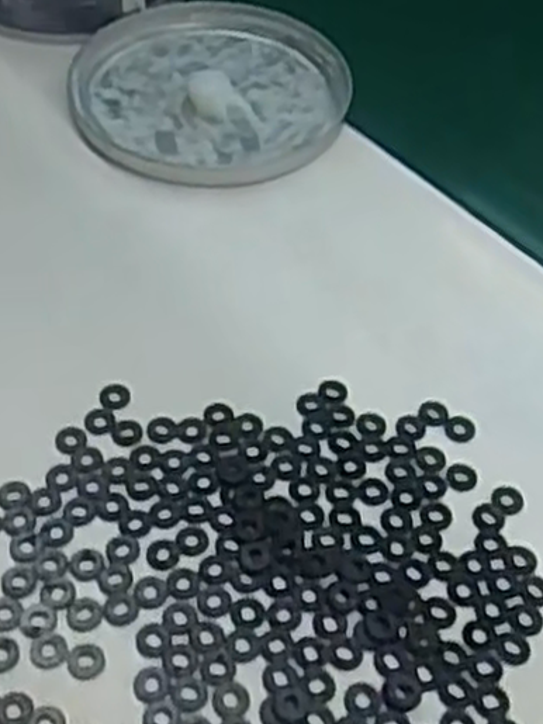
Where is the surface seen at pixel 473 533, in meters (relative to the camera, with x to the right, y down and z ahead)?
(0.066, 0.056, 0.344)

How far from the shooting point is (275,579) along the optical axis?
327 millimetres

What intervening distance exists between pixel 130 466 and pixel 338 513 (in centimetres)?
7.1

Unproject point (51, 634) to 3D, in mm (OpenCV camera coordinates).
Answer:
(-65, 80, 311)

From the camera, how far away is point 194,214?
0.439m

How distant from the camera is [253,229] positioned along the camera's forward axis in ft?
1.426

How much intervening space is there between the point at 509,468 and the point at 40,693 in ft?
0.553

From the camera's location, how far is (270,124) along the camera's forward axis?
480 millimetres

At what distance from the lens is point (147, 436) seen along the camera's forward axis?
359 millimetres

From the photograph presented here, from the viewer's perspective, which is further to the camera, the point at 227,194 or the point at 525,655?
the point at 227,194

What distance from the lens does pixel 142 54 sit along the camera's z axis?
0.504m

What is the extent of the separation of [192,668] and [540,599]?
11.0 centimetres

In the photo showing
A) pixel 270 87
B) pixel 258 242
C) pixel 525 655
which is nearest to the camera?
pixel 525 655

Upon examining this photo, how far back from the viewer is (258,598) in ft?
1.063

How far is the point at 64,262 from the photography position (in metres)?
0.425

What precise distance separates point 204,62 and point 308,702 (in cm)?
31.9

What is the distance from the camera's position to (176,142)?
466mm

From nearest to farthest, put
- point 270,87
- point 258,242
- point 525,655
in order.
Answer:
point 525,655 < point 258,242 < point 270,87

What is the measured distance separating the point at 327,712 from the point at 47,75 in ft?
1.066

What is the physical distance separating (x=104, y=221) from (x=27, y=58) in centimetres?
11.7

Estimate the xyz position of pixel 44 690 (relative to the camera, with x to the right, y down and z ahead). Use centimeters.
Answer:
(-6.4, 9.3, 30.0)

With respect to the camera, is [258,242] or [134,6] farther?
[134,6]
